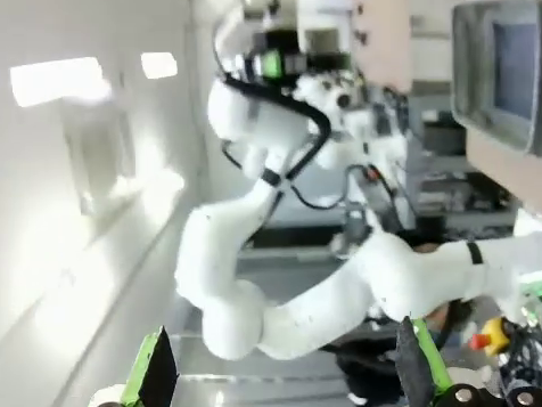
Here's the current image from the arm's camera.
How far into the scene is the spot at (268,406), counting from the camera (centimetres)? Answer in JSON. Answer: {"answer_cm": 355.7}
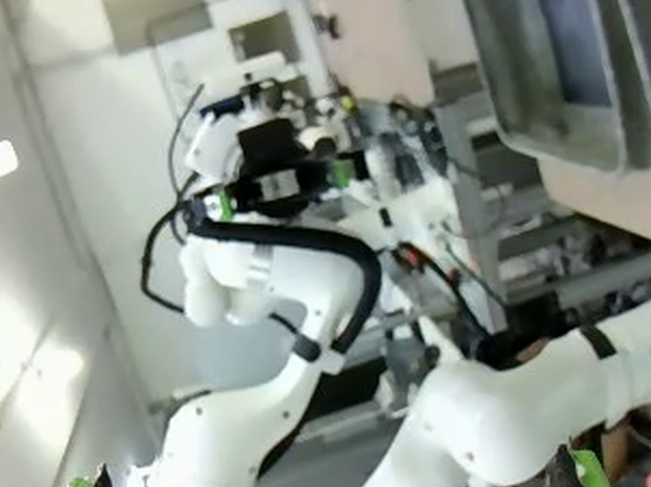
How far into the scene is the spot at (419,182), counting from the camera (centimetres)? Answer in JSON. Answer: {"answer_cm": 205.8}
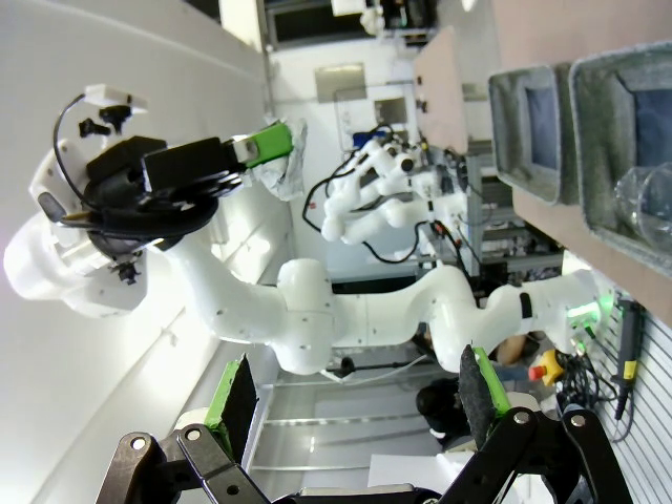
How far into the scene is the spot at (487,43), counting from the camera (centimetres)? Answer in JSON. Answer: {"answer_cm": 260.9}
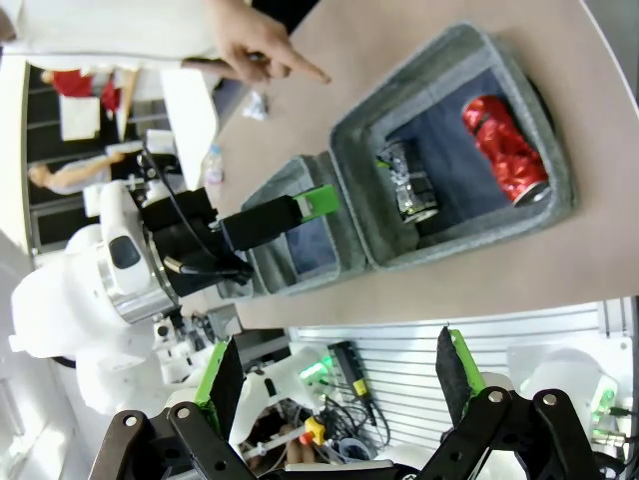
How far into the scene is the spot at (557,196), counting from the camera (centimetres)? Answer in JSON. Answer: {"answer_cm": 28.7}
